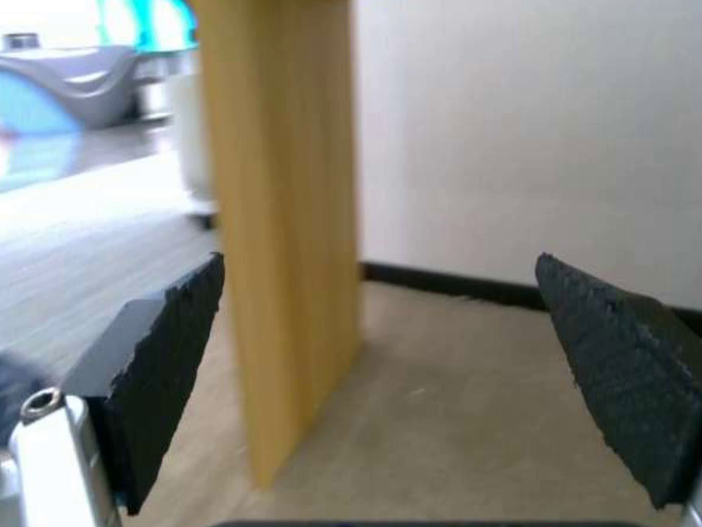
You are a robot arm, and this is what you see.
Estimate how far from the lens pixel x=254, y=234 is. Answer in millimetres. Roughly 503 millimetres.
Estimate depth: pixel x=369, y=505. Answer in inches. About 21.7 inches from the camera.
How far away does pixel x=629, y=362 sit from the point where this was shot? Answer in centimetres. Approximately 8.4 centimetres.
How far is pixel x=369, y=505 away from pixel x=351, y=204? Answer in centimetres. My estimate is 40.3 centimetres.
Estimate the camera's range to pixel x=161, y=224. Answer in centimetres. About 172.6 centimetres from the camera.
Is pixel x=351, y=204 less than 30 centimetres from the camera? no
